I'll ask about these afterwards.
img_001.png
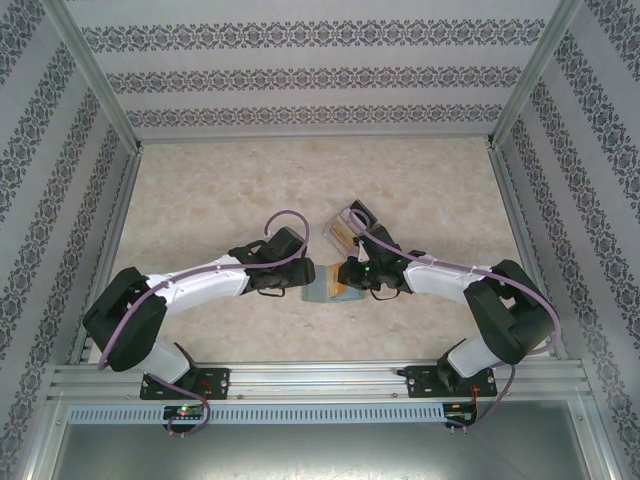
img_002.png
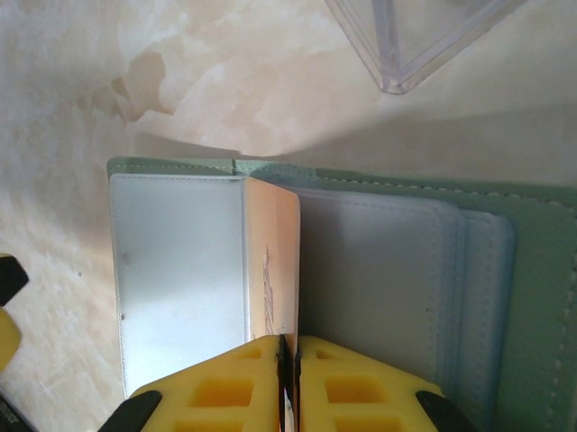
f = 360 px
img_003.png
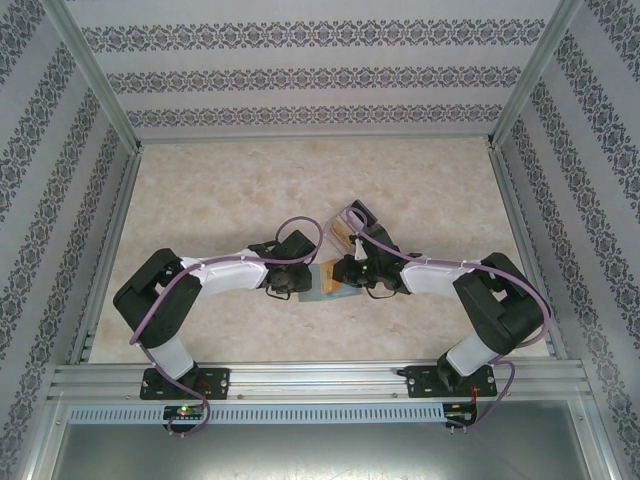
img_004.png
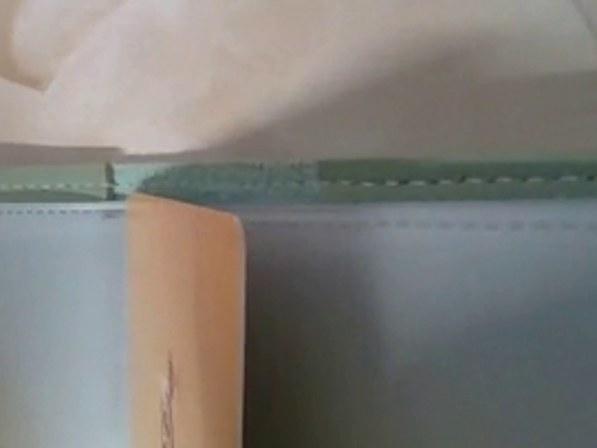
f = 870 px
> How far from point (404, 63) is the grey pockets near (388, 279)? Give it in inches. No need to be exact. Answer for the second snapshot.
2 in
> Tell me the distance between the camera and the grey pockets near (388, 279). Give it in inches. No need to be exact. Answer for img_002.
3 in
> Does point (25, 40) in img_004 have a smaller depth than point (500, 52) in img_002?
nope
